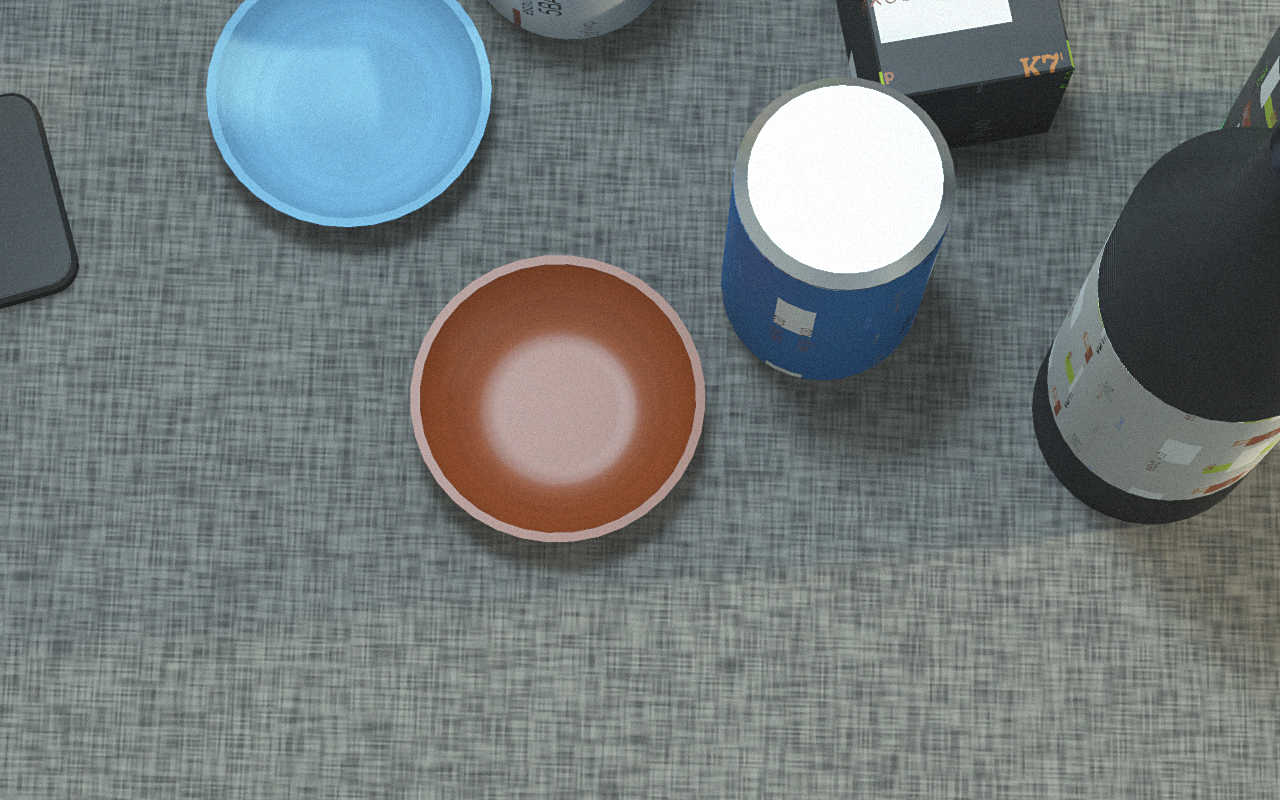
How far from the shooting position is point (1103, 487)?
41.16 inches

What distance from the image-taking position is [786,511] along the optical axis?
3.528ft

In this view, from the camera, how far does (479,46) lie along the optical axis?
108.9 centimetres

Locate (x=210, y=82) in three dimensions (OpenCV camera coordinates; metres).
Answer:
(-0.142, -0.105, 1.085)

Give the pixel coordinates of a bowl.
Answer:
(557,398)

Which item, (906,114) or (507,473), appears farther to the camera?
(507,473)

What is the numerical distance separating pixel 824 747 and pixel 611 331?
15.3cm

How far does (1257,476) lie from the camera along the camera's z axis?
107.9cm

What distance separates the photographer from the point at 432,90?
1102 mm

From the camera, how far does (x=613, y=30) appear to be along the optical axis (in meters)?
1.106

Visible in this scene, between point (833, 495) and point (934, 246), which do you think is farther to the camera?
point (833, 495)

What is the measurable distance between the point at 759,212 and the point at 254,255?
20.4cm

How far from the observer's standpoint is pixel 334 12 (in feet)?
3.628

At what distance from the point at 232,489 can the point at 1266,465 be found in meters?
0.339

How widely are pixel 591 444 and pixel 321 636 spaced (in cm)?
10.7

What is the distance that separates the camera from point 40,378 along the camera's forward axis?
1.083 m

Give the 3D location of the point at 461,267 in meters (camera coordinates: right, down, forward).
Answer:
(-0.059, -0.044, 1.093)

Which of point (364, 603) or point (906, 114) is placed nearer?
point (906, 114)
